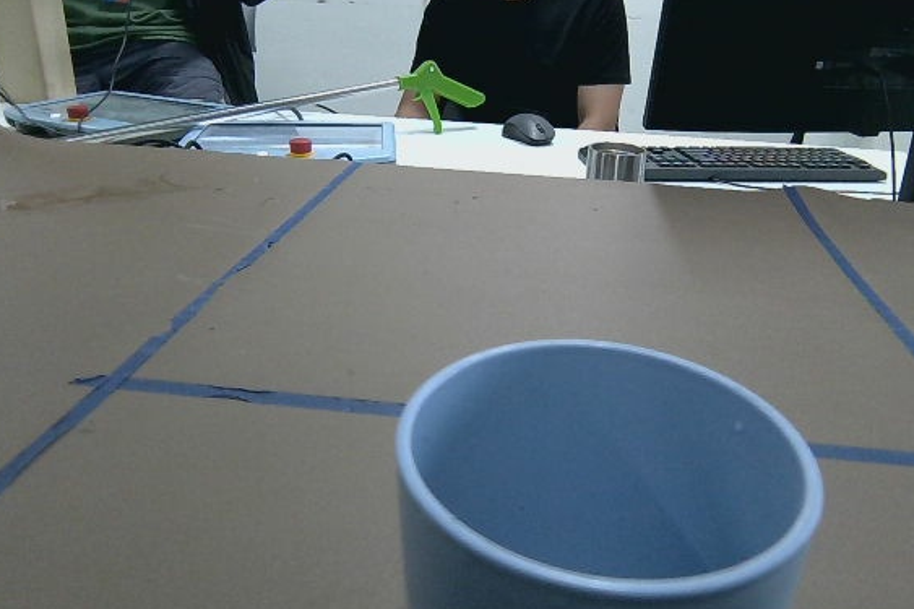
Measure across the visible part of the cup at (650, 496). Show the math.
Real size ~ 7.4 cm
Opposite edges: (401, 496), (822, 496)
Size in pixels = 822 - 401 = 421 px
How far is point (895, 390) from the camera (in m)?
0.374
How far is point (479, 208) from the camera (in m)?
0.609
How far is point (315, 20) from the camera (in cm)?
254.0
